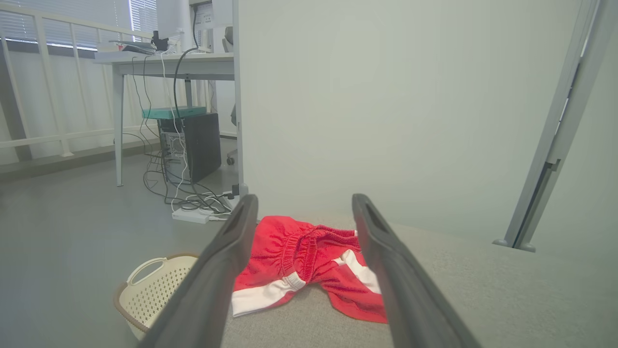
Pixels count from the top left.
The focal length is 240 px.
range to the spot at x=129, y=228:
1.155 meters.
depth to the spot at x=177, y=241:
1.087 meters.
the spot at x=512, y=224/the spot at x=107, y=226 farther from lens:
The spot at x=107, y=226.
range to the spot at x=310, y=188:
0.895 meters.
